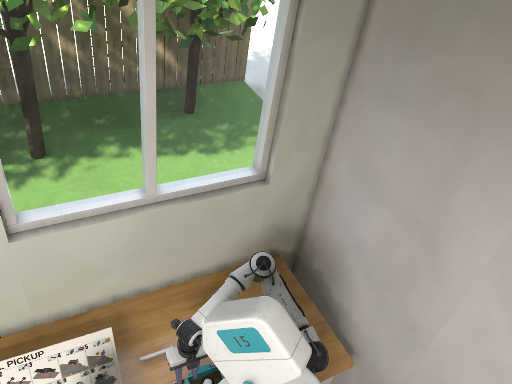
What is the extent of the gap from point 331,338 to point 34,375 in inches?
42.99

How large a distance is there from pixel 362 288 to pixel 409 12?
1.059 m

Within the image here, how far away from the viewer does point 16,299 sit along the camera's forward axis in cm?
158.3

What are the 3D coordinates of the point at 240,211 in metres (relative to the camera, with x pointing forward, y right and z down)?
(1.852, -0.065, 0.081)

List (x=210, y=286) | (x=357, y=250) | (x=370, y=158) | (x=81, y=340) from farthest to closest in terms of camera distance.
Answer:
(x=210, y=286) > (x=357, y=250) > (x=370, y=158) > (x=81, y=340)

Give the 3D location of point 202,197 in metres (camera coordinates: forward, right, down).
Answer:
(1.714, -0.206, 0.021)

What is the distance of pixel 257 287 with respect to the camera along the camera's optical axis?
1971 mm

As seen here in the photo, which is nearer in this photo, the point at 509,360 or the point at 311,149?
the point at 509,360

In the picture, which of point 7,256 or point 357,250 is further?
point 357,250

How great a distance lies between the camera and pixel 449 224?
4.491 ft

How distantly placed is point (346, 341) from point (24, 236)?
1.402m

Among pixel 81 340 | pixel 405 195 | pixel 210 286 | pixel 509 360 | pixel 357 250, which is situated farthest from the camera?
pixel 210 286

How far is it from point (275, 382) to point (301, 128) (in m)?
0.987

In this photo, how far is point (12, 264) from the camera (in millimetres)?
1477

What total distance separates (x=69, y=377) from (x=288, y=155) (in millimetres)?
1089

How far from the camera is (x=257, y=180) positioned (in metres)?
1.843

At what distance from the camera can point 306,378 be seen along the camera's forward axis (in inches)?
46.94

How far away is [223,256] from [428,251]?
89.4 cm

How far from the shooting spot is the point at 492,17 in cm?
111.9

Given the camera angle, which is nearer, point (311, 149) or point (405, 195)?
point (405, 195)

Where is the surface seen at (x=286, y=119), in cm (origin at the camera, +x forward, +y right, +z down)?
(164.3, 11.3, -26.8)

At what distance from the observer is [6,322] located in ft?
5.349

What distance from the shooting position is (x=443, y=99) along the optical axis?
1297 mm
